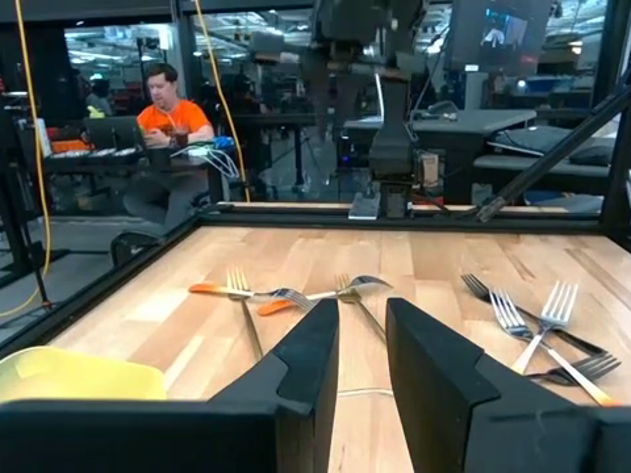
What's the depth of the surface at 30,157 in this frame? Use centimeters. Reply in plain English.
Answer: Maybe 233.2 cm.
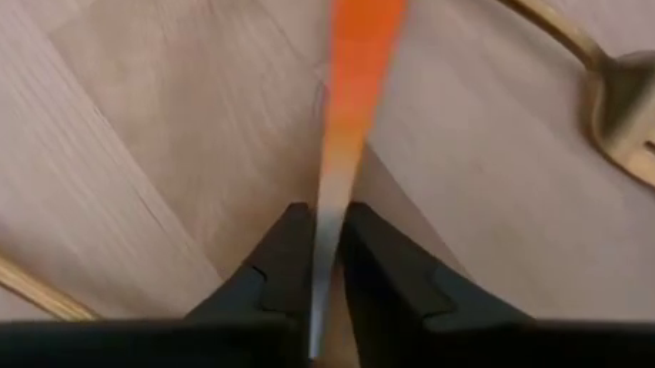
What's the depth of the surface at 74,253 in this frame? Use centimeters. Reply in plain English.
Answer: Maybe 10.8 cm.
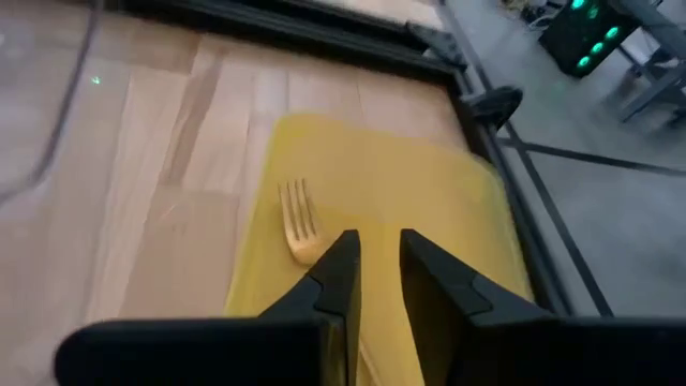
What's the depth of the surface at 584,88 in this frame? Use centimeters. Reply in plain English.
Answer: Maybe 260.8 cm.
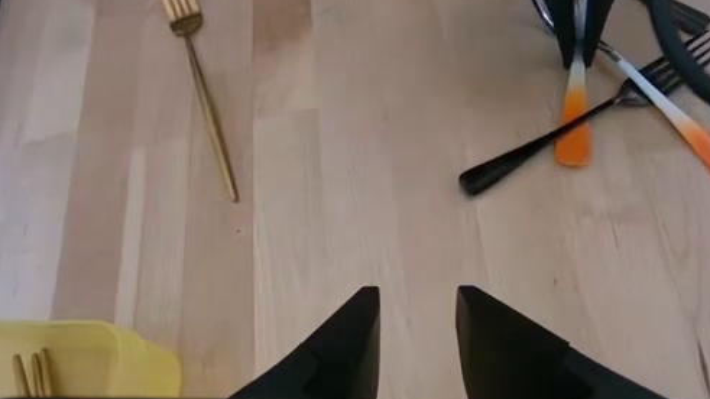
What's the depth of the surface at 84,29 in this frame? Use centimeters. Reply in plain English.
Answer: Maybe 41.0 cm.
